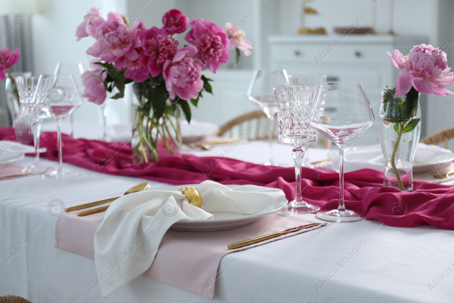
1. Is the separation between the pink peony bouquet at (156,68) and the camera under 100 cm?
no
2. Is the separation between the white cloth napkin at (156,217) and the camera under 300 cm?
yes
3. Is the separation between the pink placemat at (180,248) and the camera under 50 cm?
no
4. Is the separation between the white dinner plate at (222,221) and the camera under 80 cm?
no
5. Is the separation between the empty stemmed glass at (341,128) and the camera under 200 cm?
yes
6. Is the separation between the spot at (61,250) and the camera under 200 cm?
yes
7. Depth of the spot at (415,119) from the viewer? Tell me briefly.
128.6 cm from the camera.
